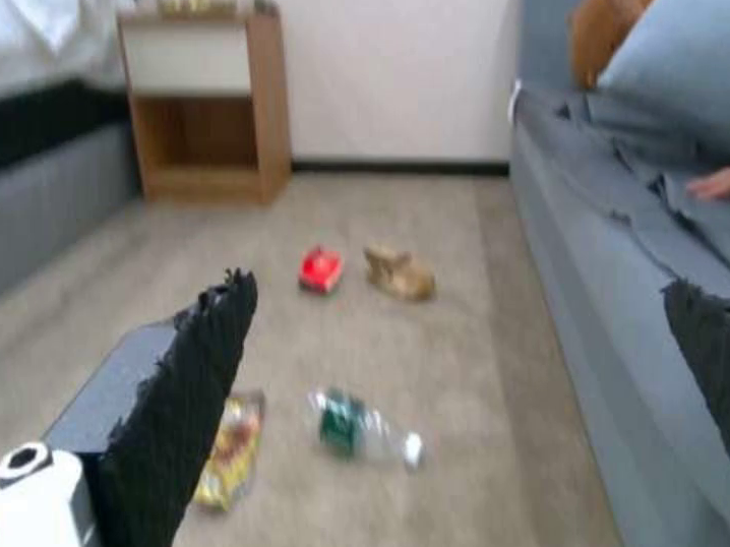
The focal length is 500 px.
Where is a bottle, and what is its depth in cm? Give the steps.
Position in the image: (355, 430)
Edges: (312, 408), (420, 462)
Apparent size = √((420 − 312)² + (462 − 408)²) = 121 px
Actual size ≈ 17.0 cm
Depth = focal length × actual size ÷ apparent size = 500 × 17.0 ÷ 121 = 70.2 cm
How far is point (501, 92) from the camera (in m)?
1.754
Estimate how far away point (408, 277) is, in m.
1.119
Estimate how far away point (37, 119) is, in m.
1.236
